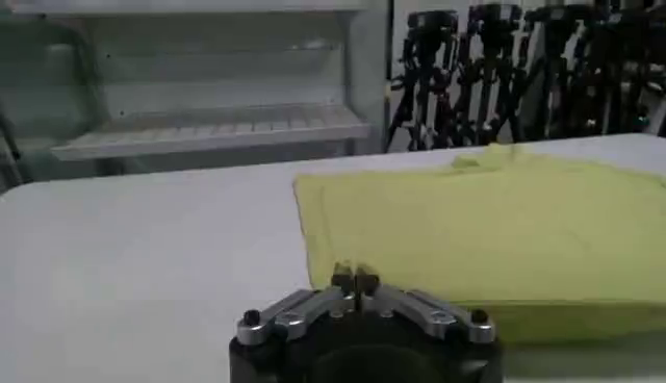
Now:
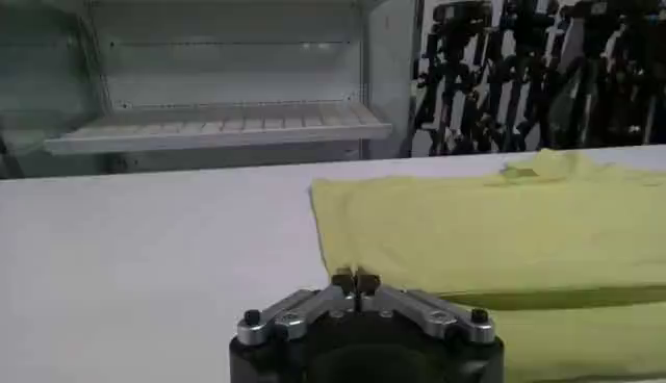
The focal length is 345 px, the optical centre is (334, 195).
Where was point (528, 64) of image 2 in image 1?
[495, 65]
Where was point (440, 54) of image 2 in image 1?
[415, 58]
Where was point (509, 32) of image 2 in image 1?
[476, 37]
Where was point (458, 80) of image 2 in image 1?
[432, 82]
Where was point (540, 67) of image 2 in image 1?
[507, 67]
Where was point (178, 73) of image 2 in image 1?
[171, 81]
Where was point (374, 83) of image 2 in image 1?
[354, 86]
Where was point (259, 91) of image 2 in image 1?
[248, 95]
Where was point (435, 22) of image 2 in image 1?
[410, 28]
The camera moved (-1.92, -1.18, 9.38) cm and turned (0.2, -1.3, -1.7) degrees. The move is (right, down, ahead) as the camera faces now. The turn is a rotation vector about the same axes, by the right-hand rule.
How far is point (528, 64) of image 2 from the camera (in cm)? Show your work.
Same point in image 1: (495, 65)
Lens distortion: small
Corrected for the turn = (495, 65) rotated by (-0.2, 1.3, 1.7) degrees = (508, 70)
Shift in x = 508 - 528 = -20 px
Pixels from centre = 508 - 334 = 174 px
Depth = (focal length * move right - pixels from centre * move ahead) / shift = (345 * (-1.92) - 174 * 9.38) / (-20) = (-662.4 - 1632.12) / (-20) = -2294.52 / (-20) = 114.7 cm
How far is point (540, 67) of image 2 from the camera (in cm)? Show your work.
Same point in image 1: (507, 67)
Lens distortion: small
Corrected for the turn = (507, 67) rotated by (-0.2, 1.3, 1.7) degrees = (520, 72)
Shift in x = 520 - 540 = -20 px
Pixels from centre = 520 - 334 = 186 px
Depth = (focal length * move right - pixels from centre * move ahead) / shift = (345 * (-1.92) - 186 * 9.38) / (-20) = (-662.4 - 1744.68) / (-20) = -2407.08 / (-20) = 120.4 cm
